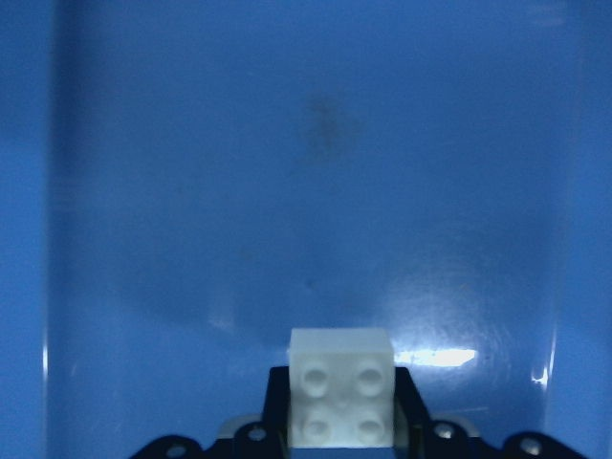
Depth reading at pixel (214, 144), in m? Format: JSON
=> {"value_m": 0.177}
Give the depth of pixel (335, 344) relative to the camera. In m, please. Format: JSON
=> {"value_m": 0.141}
How far does pixel (18, 132) sit from pixel (461, 442), in m? Format: JSON
=> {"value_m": 0.180}
How far away does pixel (263, 227) sit from the point where this was shot, in m? Format: JSON
=> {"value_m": 0.181}
Relative to the camera, is pixel (461, 442) farther off than pixel (18, 132)? Format: JSON
=> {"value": false}
